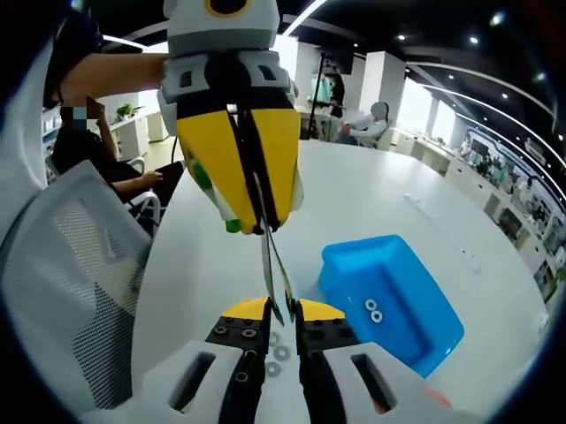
The camera is separated from the container at (393, 296) by 19.7 cm.
The range from the camera to the spot at pixel (280, 101) is 8.1 cm.
The camera sees the spot at pixel (325, 200) at a depth of 36.9 cm.
The spot at pixel (385, 154) lies at roughly 81.7 cm from the camera.
The spot at pixel (196, 94) sits 6.8 cm from the camera.
Of the spot at pixel (232, 157) and the spot at pixel (324, 71), the one in front from the camera's view is the spot at pixel (232, 157).
